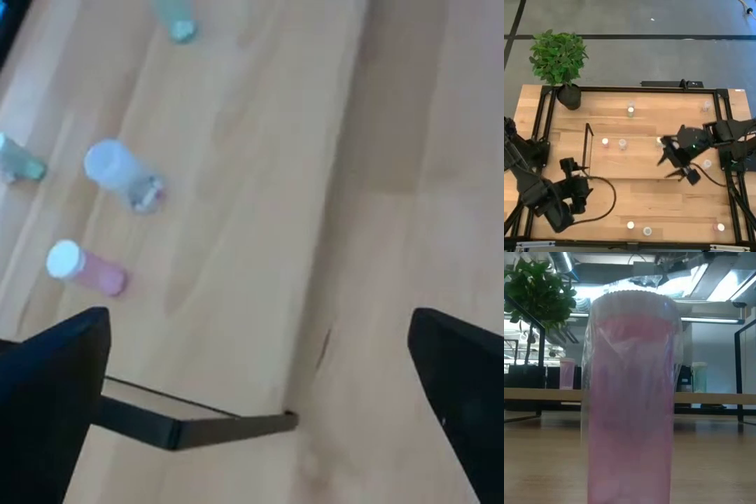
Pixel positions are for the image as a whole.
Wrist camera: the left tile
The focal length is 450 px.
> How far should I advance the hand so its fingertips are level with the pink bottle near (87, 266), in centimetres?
19.2cm
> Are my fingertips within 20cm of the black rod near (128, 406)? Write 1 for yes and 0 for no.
1
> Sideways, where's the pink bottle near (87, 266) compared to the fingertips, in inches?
left by 3.9in
